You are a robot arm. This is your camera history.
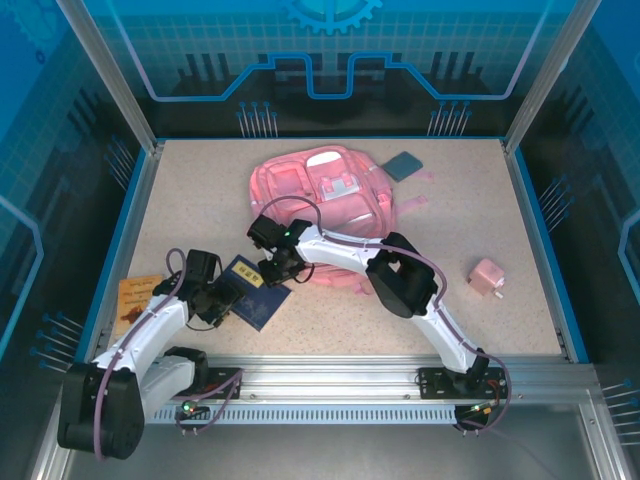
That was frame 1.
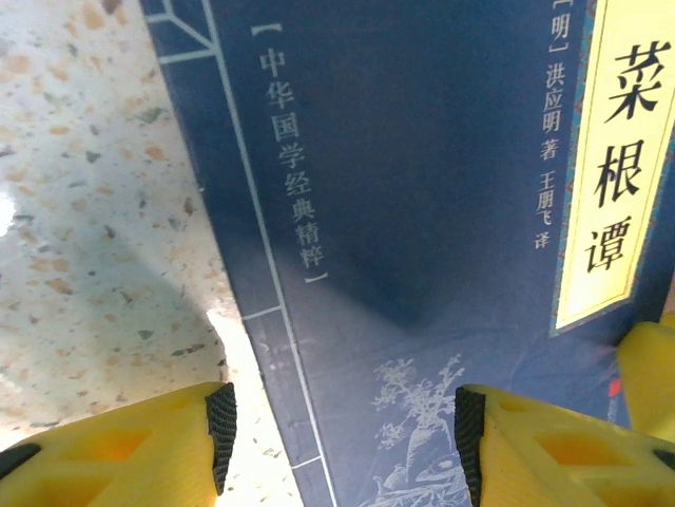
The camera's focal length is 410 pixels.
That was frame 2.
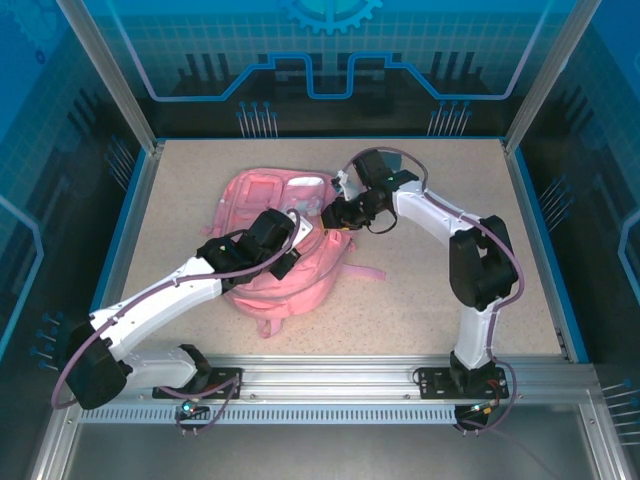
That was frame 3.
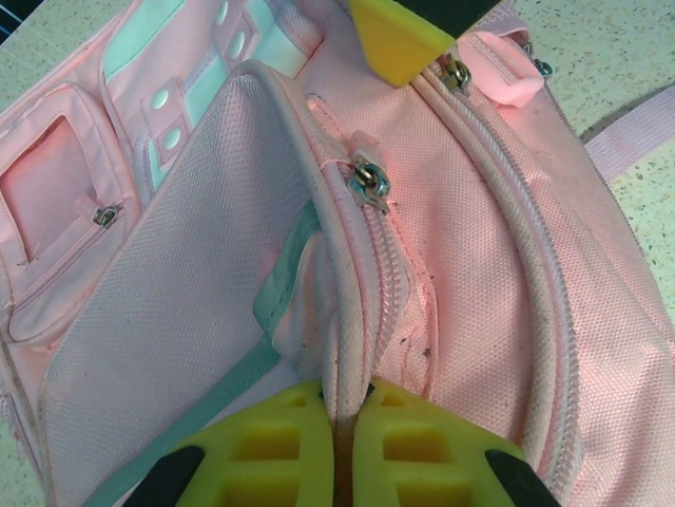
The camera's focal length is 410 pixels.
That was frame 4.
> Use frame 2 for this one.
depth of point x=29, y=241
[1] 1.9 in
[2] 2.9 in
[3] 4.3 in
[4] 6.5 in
2
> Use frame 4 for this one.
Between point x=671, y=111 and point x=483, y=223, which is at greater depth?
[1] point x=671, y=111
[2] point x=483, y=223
1
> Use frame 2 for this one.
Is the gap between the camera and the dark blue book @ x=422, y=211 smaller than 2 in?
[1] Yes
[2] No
2
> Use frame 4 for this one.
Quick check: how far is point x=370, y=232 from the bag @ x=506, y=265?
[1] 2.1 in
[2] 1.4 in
2
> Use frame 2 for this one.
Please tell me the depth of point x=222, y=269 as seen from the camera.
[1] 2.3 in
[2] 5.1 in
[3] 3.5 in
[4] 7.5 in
3
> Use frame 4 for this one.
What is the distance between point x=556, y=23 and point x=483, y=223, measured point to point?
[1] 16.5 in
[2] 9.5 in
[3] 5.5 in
2
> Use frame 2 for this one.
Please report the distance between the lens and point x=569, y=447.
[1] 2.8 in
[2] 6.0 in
1
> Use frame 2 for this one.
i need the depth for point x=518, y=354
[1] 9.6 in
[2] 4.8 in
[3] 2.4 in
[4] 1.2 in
2
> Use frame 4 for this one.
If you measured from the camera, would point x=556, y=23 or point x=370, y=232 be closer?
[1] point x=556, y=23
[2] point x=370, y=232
2
